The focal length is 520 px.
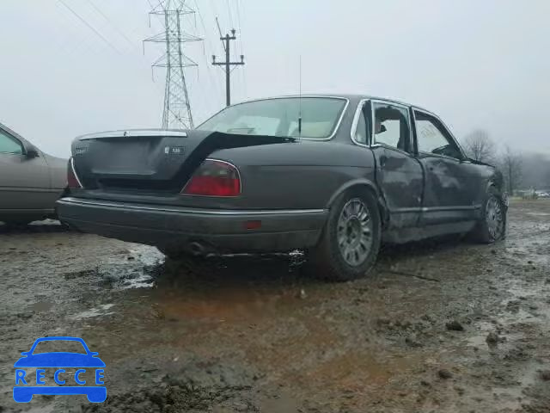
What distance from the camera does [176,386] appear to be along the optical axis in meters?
2.21

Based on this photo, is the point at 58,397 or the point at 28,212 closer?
the point at 58,397

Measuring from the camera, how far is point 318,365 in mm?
2484

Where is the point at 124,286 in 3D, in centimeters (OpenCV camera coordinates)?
(-115, 60, 393)

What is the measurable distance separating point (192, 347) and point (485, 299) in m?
2.14

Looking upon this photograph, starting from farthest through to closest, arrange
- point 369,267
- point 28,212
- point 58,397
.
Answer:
point 28,212, point 369,267, point 58,397

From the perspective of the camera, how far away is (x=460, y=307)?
11.3ft

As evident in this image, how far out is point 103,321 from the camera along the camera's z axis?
306 centimetres

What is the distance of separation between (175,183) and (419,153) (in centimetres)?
268

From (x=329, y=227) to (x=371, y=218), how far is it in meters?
0.62

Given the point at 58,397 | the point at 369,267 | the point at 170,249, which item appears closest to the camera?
the point at 58,397

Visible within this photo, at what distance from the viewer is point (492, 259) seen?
17.0ft

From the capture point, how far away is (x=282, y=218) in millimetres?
3447

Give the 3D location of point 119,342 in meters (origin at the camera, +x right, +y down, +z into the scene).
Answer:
(-0.81, 0.71, 2.71)

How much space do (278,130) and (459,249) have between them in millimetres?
2834

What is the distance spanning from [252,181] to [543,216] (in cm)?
871

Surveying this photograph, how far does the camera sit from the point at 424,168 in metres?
5.00

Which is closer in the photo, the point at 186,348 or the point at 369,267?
the point at 186,348

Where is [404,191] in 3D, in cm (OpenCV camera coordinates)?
(116, -13, 462)

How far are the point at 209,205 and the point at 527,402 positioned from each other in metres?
2.01

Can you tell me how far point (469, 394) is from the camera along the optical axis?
2182 mm

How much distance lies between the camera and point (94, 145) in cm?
382

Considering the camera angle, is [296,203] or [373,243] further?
[373,243]
